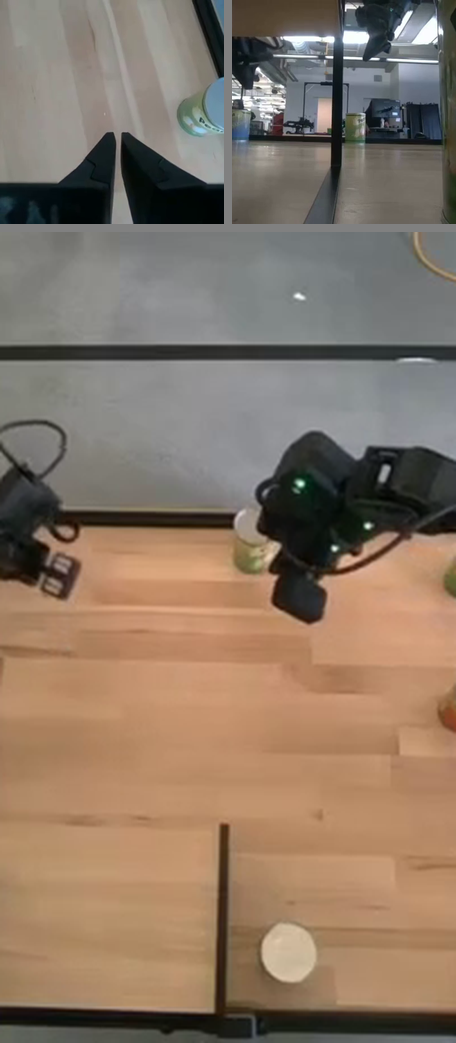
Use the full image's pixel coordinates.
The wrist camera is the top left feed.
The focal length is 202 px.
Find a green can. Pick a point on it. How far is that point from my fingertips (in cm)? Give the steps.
Where the fingertips would meet: at (116, 145), depth ≈ 10.9 cm
Green can: at (221, 109), depth ≈ 23.8 cm
Forward = object depth - fingertip depth = 23.8 - 10.9 = 12.9 cm
Right of the fingertips ≈ 13.9 cm
Down from the fingertips ≈ -2.1 cm
Distance = √(forward² + right² + down²) = √(12.9² + 13.9² + (-2.1)²) = 19.1 cm
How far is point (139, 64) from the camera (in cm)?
35.2
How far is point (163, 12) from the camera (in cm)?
36.7
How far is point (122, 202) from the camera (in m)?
0.313
